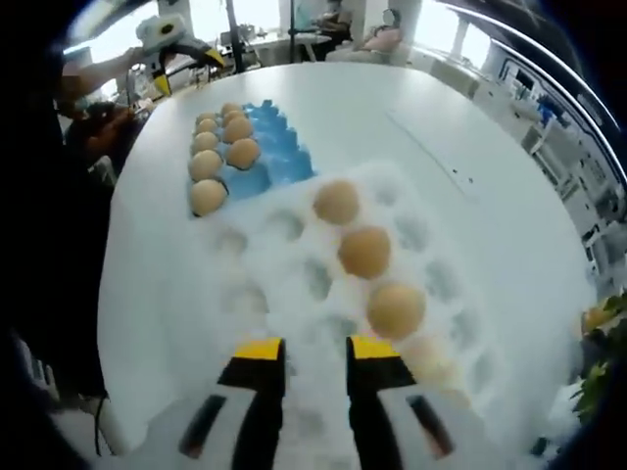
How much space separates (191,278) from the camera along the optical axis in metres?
0.196

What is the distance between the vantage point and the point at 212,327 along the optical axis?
0.164 metres

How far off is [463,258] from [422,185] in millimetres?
127

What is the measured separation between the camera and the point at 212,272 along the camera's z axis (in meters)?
0.199

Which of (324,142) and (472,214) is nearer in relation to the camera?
(472,214)

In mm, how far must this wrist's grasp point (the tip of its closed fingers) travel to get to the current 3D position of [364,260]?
66

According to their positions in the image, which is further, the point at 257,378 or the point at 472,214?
the point at 472,214

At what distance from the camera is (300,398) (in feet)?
0.352

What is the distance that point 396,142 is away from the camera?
1.134 feet

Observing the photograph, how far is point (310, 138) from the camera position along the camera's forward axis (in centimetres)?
36.1

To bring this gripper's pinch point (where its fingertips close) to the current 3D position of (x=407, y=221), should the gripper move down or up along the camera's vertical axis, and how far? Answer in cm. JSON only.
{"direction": "up", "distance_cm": 7.8}

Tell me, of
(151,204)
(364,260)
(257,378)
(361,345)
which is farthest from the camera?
(151,204)

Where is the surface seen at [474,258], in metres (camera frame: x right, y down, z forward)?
(0.186, 0.021, 0.189)

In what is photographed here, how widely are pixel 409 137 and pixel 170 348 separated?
1.700ft

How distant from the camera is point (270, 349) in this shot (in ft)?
0.297

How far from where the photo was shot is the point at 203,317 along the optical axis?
170mm

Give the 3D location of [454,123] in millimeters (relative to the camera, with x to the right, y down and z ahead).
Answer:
(420, -355, 445)

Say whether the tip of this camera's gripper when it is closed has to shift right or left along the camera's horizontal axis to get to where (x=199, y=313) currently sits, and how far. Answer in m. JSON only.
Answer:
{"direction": "left", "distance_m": 0.126}

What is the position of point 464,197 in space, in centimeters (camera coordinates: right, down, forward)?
(22.8, -6.6, 25.0)

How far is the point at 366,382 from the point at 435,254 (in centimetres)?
17.8

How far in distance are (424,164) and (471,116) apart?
616 mm

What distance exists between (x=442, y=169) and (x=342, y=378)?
1.121ft

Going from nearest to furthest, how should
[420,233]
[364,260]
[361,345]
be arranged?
[361,345] < [364,260] < [420,233]

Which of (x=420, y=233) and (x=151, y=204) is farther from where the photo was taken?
(x=151, y=204)

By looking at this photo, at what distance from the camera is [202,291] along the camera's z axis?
18.6cm

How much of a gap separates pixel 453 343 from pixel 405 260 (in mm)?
97

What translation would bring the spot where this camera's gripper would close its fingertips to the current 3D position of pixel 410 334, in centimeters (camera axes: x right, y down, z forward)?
(6.5, 2.0, 1.3)
